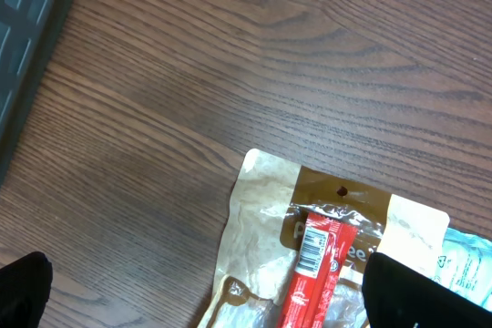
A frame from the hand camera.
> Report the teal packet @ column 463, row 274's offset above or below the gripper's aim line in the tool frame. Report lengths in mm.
It's 95 mm down in the gripper's frame.
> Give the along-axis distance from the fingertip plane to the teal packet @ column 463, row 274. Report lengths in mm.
Approximately 88 mm.
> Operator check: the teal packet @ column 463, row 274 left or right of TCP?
Right, no doubt.
